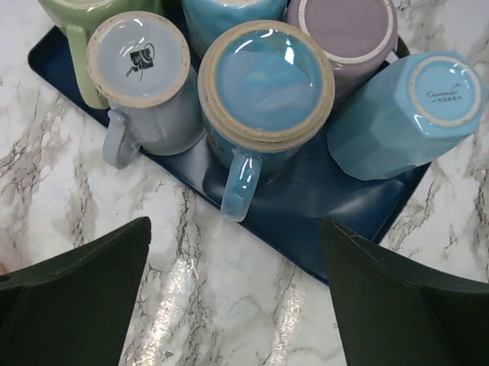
> Would cropping away the right half of the photo leave the purple-based mug near [355, 30] in it?
no
> If you cropped rows off the top of the photo one at a time, which of the light blue faceted mug near [423, 103] or the purple-based mug near [355, 30] would disappear first?
the purple-based mug
